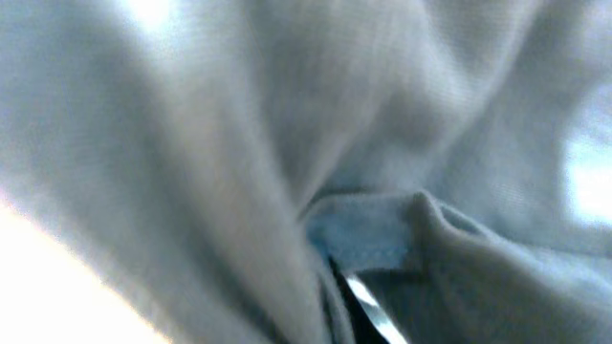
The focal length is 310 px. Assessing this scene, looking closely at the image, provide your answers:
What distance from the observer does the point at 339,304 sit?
0.224 feet

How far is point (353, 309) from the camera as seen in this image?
2.58 inches

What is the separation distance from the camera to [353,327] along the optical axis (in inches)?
2.34

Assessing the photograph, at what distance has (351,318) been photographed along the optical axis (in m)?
0.062
